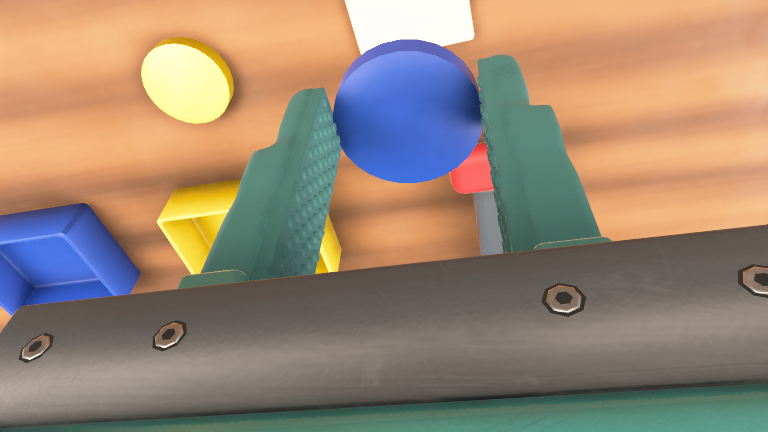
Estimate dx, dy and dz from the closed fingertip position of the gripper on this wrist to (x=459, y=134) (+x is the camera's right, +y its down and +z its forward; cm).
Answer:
(1.6, 0.9, 0.0)

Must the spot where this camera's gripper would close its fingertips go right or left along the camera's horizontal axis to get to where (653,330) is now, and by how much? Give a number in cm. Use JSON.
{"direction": "right", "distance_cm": 2.2}

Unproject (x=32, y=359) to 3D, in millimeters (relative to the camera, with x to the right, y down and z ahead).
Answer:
(-48, 20, 70)

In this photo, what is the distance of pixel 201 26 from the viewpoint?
9.75 inches

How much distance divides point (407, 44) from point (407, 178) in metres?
0.041

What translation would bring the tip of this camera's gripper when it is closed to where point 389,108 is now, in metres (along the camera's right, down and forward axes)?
(-0.005, 0.002, -0.004)

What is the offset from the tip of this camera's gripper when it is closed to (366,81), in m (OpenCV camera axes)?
(-0.011, -0.004, -0.009)

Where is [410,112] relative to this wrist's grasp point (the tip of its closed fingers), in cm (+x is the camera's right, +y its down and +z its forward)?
(0.1, 0.3, -0.4)

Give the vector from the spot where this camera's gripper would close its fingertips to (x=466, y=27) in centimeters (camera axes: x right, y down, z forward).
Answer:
(3.2, -5.5, 8.8)

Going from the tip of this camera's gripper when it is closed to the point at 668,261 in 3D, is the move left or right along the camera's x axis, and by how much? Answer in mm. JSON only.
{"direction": "right", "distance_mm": 27}

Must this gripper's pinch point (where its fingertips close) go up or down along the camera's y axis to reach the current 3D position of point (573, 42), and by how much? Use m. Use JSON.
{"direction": "up", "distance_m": 0.050}

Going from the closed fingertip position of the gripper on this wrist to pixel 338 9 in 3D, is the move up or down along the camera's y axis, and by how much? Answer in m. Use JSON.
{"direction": "up", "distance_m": 0.064}

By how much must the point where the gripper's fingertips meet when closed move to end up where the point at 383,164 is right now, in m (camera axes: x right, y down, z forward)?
(-0.006, 0.017, 0.009)

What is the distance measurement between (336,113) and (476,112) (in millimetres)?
40

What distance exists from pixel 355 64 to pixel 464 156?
0.042 m

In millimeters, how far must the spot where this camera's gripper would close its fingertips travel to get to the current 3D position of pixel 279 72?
133

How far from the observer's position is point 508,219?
0.295ft

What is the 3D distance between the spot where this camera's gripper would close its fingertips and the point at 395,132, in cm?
0.9

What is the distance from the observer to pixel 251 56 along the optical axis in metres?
0.257

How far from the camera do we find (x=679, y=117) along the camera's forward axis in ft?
0.875
